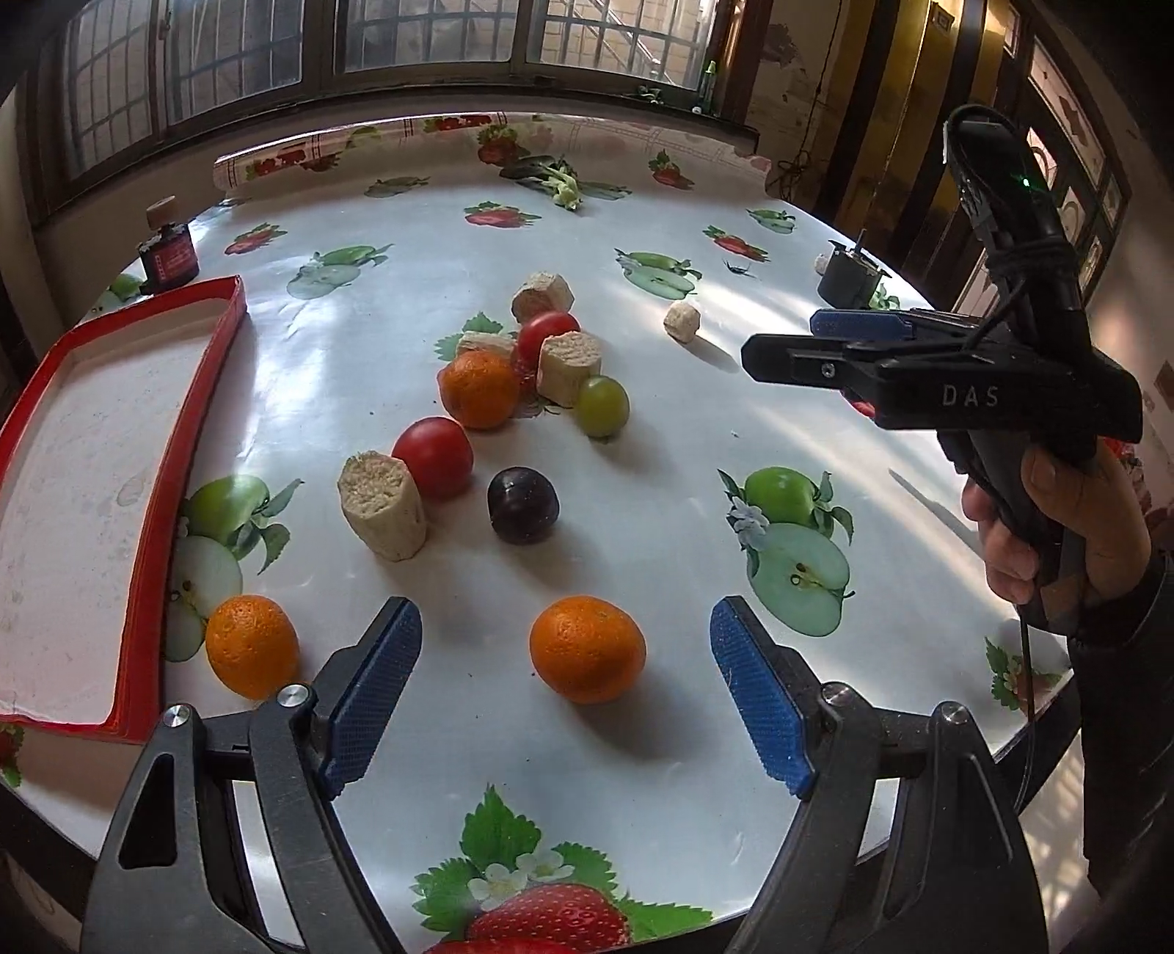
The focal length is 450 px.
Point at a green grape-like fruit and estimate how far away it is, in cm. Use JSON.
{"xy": [602, 406], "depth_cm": 20.0}
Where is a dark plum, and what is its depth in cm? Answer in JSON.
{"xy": [523, 505], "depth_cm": 16.1}
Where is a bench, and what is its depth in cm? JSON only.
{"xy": [661, 243], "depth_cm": 39.8}
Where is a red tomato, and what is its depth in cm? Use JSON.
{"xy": [434, 457], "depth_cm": 16.6}
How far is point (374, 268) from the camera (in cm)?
30.5
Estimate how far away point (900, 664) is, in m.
0.155
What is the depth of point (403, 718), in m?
0.127
